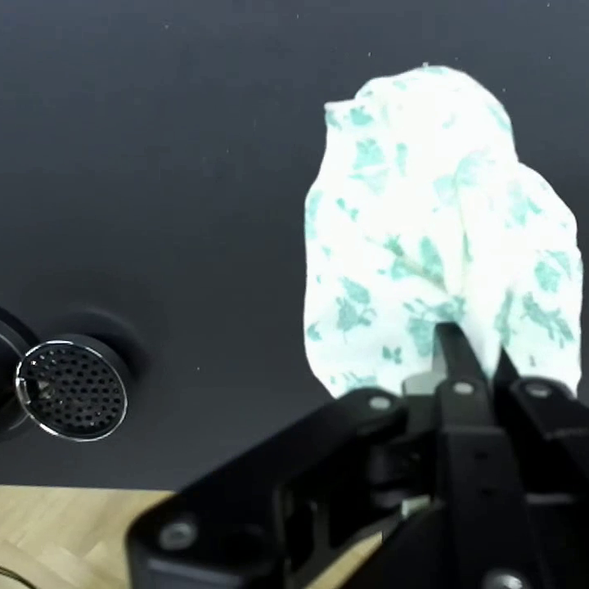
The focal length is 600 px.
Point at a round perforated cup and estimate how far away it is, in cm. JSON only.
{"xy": [71, 373], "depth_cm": 47.1}
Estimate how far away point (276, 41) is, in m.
0.403
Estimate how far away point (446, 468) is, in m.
0.095
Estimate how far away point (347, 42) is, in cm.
40.2
